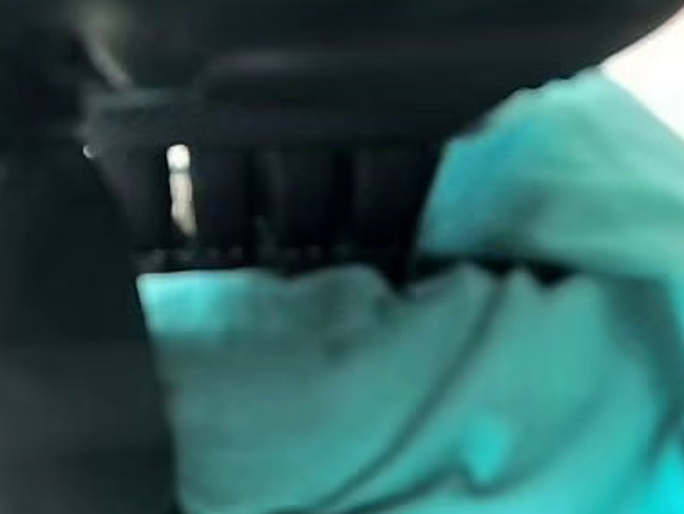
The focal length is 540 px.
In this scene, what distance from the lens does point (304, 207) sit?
0.496 feet

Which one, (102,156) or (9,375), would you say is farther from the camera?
(102,156)

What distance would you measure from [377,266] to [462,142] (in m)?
0.045

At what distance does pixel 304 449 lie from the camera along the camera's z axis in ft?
0.429

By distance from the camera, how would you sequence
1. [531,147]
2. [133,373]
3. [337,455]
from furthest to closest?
[531,147], [337,455], [133,373]

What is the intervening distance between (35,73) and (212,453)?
9.0 centimetres

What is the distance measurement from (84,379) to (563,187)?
132mm

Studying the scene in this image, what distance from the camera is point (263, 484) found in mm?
130

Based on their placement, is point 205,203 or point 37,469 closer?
point 37,469

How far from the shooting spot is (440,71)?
0.268 ft

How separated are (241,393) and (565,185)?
105 millimetres

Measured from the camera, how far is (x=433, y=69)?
0.266 ft

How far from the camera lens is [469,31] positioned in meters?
0.075

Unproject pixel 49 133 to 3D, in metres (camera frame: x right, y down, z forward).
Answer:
(-0.046, -0.020, 0.083)

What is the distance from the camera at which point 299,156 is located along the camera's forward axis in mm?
141

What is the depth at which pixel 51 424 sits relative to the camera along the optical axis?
0.295 feet

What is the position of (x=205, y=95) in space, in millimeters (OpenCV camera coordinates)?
(-21, -24, 81)

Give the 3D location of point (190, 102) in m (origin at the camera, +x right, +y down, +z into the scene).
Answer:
(-0.024, -0.024, 0.085)

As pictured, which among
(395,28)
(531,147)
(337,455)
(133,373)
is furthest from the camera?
(531,147)

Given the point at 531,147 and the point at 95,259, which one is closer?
the point at 95,259

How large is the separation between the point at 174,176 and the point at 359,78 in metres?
0.082

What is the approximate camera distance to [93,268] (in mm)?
89

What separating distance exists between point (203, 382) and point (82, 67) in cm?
7.6
